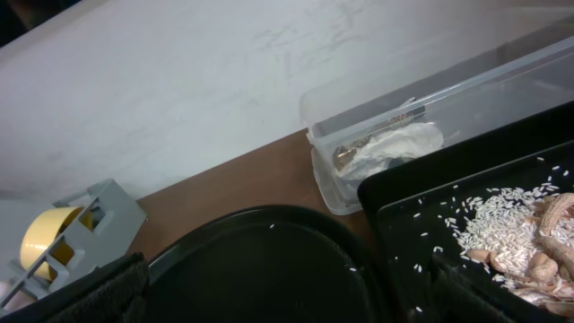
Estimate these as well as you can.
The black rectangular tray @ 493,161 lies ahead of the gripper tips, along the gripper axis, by 215 mm.
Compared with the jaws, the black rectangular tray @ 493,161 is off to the right.
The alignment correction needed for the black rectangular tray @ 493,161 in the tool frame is 226 mm right and 59 mm down.
